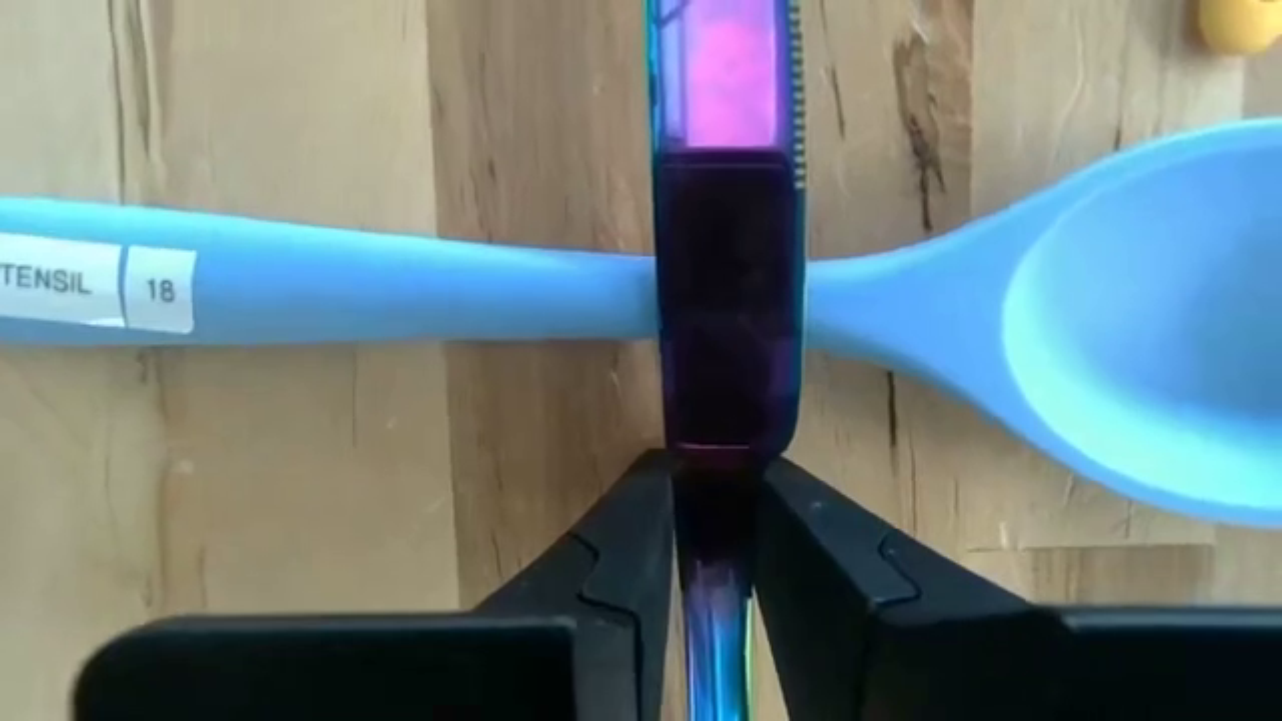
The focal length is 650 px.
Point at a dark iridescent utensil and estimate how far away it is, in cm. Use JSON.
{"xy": [726, 239], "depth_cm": 8.2}
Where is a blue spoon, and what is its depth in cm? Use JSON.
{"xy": [361, 281], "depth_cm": 9.3}
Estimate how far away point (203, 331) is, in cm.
9.3
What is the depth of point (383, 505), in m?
0.109
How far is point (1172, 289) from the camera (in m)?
0.093
